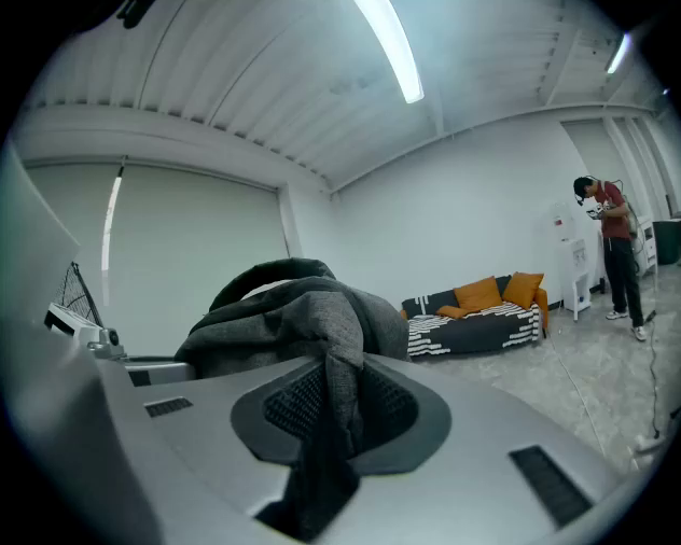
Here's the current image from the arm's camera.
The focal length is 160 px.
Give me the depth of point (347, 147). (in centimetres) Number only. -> 221
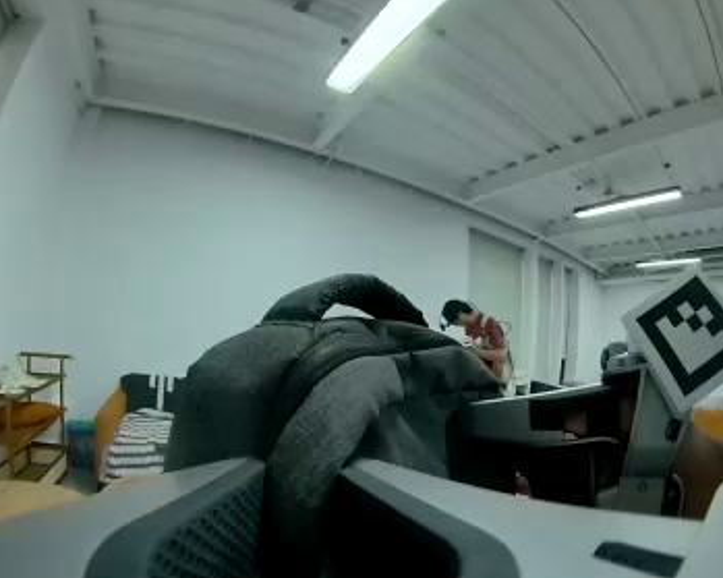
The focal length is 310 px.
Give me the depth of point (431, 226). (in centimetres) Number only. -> 411
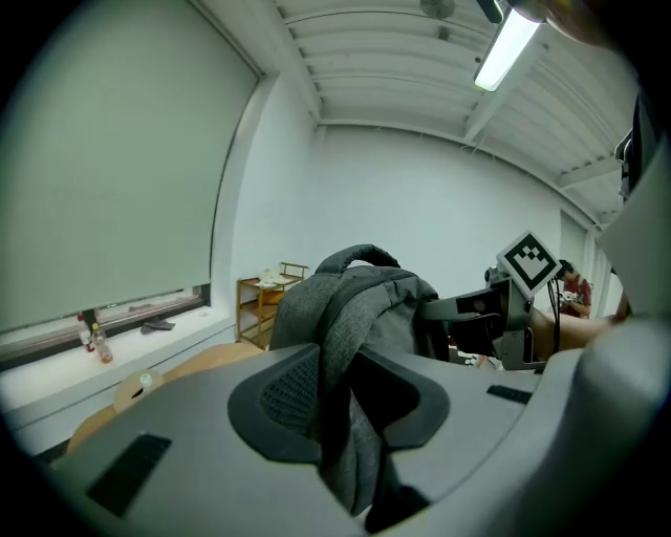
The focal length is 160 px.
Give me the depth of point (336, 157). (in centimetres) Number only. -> 212
